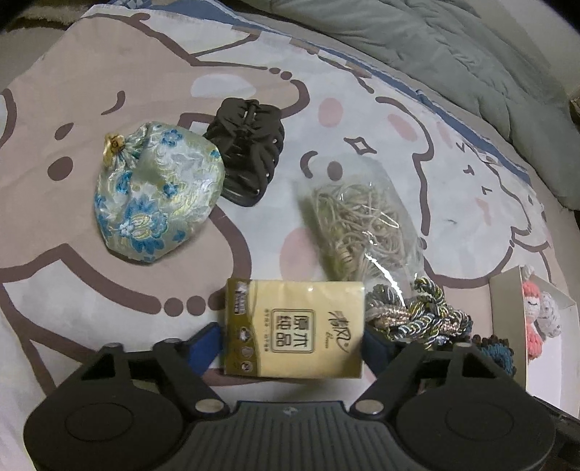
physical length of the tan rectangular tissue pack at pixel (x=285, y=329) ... 70 millimeters.
